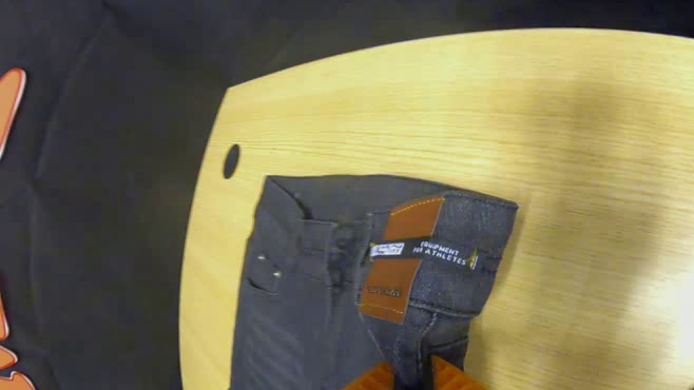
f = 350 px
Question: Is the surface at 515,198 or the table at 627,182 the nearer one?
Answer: The table at 627,182

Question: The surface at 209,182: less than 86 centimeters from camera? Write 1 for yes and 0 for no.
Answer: 1

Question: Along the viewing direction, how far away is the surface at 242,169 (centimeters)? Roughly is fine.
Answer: 44 centimeters

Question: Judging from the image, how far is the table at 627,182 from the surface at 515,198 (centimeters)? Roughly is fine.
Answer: 7 centimeters

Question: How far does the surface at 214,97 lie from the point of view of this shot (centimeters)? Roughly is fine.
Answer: 56 centimeters

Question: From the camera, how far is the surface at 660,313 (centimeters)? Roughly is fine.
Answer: 11 centimeters

